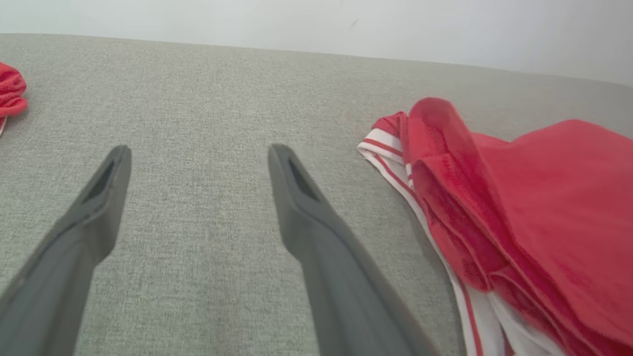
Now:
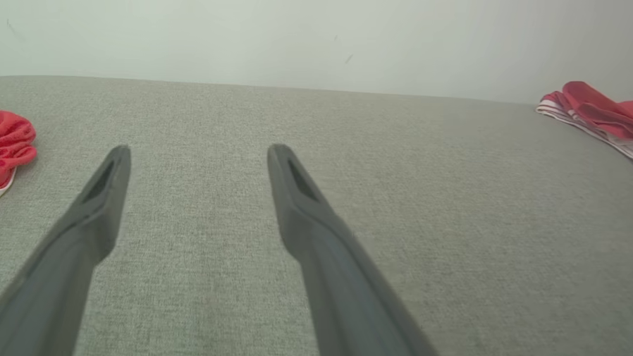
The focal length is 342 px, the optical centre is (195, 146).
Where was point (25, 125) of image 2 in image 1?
[14, 76]
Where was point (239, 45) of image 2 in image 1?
[240, 6]
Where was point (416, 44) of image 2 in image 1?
[422, 9]
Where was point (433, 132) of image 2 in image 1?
[436, 95]
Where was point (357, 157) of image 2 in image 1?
[358, 116]
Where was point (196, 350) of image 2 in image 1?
[188, 297]
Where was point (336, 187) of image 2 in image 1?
[336, 144]
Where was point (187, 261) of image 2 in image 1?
[181, 212]
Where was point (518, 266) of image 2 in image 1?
hidden
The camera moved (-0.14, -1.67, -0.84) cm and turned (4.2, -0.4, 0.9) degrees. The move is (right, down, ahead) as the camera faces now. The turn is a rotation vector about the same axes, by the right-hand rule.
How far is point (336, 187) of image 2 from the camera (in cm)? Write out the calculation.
Match in image 1: (336, 144)
Lens distortion: small
With the camera's turn undone = (336, 144) rotated by (-4.2, 0.4, -0.9) degrees = (339, 167)
Parallax in y = 167 - 187 = -20 px
Pixels from centre = 167 - 146 = 21 px
Depth = (focal length · move down - pixels from centre · move ahead) / parallax = (342 · (-1.67) - 21 · (-0.84)) / (-20) = (-571.14 - (-17.64)) / (-20) = -553.5 / (-20) = 27.7 cm
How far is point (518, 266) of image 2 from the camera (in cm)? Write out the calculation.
Match in image 1: hidden, so can't triangulate
Depth by eye ≈ 21.5 cm
